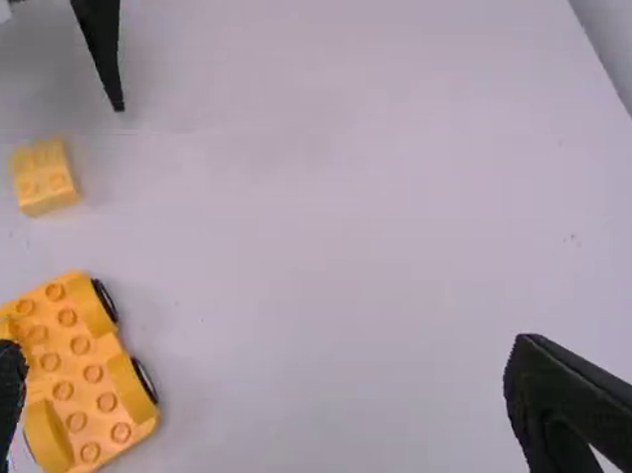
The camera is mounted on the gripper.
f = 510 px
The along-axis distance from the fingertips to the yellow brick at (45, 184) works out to 19.7 cm.
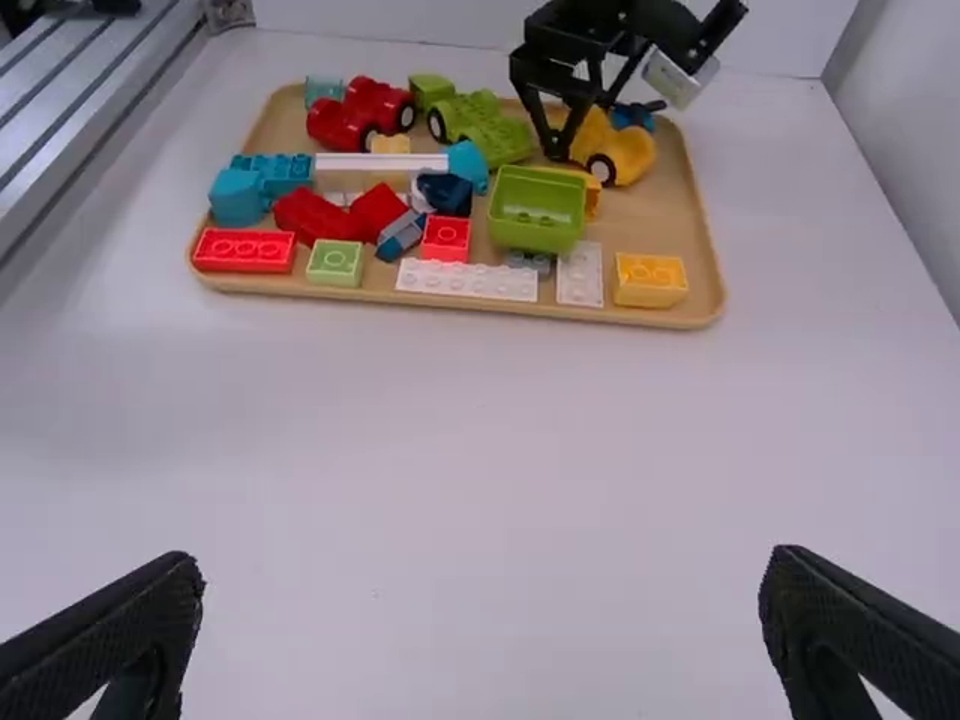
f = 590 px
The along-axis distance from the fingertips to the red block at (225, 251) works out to 32.5 cm.
